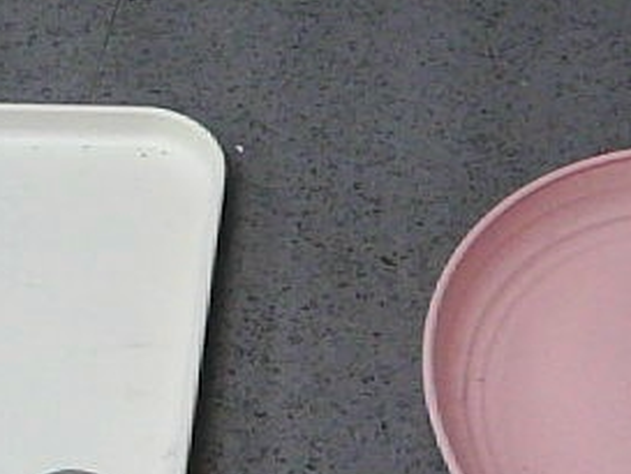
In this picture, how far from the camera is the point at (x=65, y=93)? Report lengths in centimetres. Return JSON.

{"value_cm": 47.3}

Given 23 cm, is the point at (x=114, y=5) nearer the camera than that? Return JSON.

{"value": false}

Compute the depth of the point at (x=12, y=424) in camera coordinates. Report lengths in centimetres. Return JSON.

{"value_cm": 35.9}

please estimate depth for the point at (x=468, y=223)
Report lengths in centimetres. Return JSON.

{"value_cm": 41.9}

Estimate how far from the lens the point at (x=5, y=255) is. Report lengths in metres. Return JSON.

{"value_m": 0.405}

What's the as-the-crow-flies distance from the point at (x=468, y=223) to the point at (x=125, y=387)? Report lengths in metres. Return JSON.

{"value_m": 0.139}

